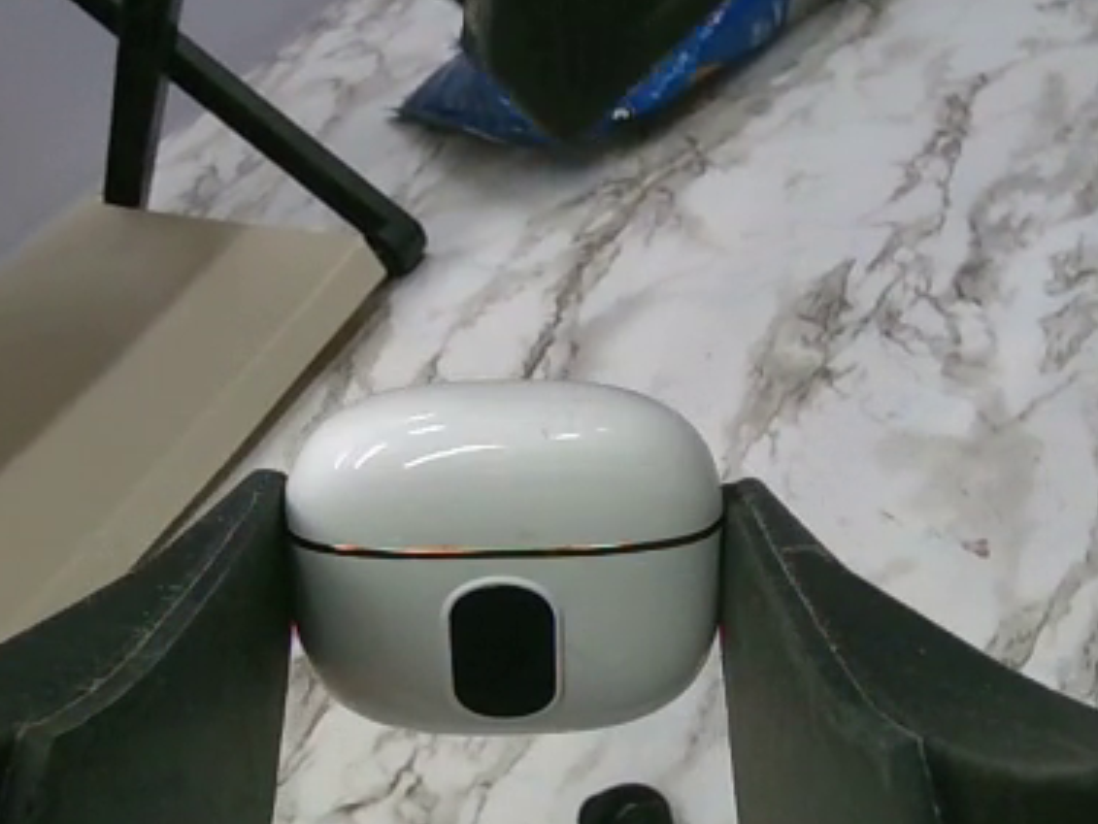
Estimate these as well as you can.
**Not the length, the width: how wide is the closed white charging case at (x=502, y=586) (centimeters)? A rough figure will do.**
5 centimeters.

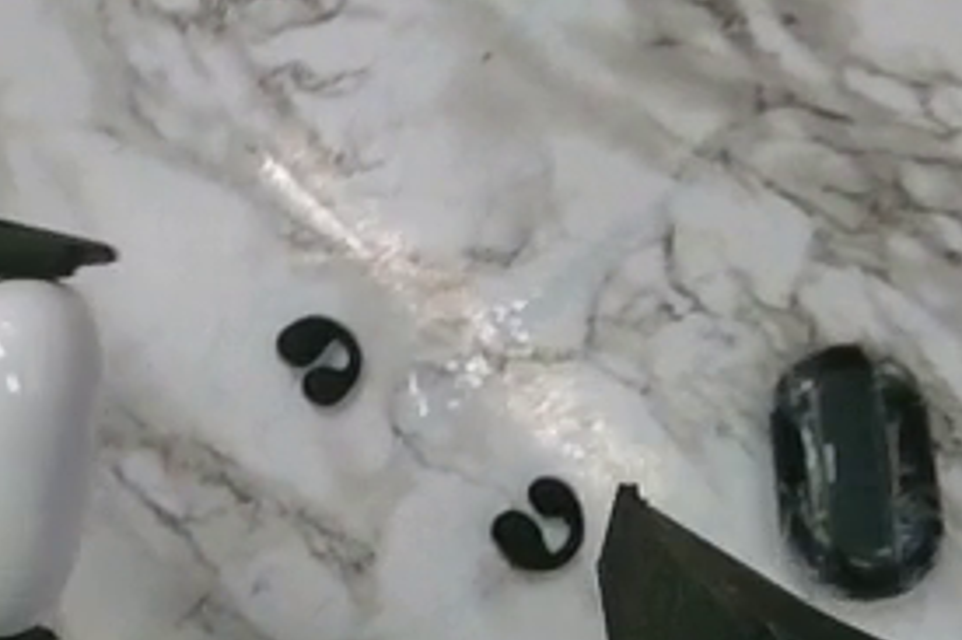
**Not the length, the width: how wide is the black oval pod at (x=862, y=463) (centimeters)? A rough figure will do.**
4 centimeters.

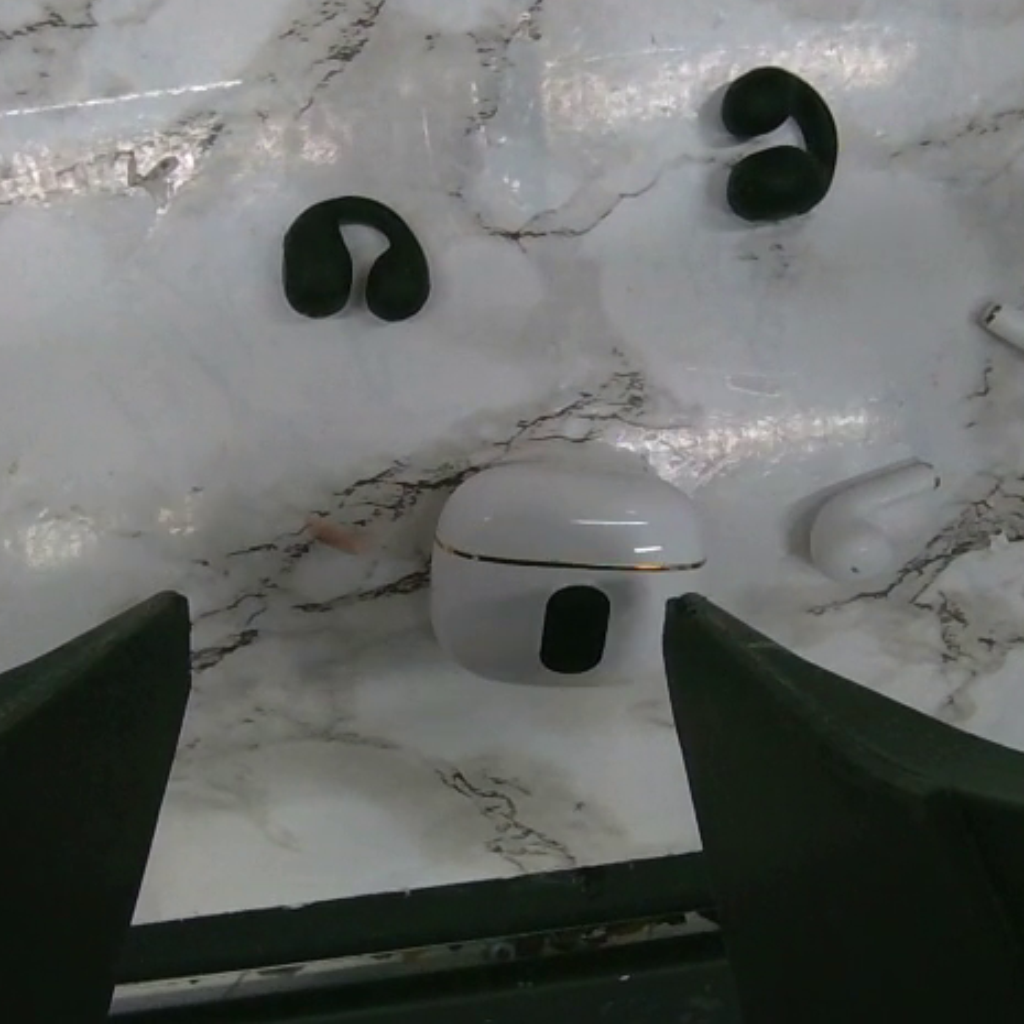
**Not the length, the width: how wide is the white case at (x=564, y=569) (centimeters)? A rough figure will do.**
5 centimeters.

